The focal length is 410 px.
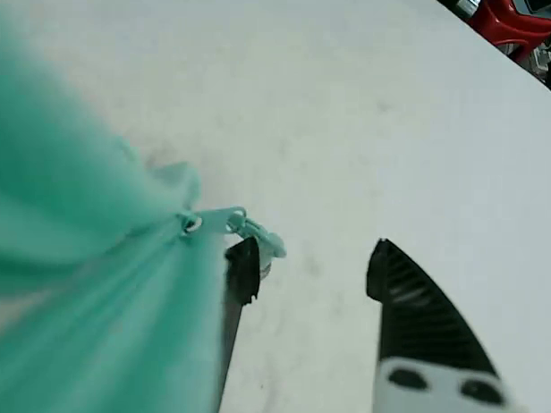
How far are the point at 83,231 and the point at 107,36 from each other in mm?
102

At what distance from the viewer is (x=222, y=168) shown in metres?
0.215

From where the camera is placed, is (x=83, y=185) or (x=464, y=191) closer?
(x=83, y=185)

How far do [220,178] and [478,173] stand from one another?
0.200 m

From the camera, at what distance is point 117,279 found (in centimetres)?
19.1

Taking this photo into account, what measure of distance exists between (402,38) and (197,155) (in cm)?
19.0

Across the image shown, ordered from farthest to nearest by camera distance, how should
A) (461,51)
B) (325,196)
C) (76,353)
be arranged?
(461,51), (325,196), (76,353)

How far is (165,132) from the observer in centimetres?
20.9

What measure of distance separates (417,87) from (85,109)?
22.2 centimetres

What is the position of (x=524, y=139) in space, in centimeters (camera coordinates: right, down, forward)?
(20.5, -5.6, 33.8)

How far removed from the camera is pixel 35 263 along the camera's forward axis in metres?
0.185

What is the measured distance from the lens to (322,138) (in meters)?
0.246

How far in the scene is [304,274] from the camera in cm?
21.7

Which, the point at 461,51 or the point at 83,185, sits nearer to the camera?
the point at 83,185

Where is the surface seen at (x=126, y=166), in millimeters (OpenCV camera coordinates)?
(-78, -21, 210)

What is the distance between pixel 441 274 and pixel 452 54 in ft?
0.586

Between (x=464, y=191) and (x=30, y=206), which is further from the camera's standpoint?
(x=464, y=191)

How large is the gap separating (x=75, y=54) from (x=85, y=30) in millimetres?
15

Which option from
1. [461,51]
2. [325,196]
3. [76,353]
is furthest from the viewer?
[461,51]

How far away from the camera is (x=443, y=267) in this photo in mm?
263

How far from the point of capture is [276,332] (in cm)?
20.4

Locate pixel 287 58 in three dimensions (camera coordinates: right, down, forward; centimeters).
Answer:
(0.7, -9.1, 24.9)

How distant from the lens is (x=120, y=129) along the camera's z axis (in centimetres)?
20.1
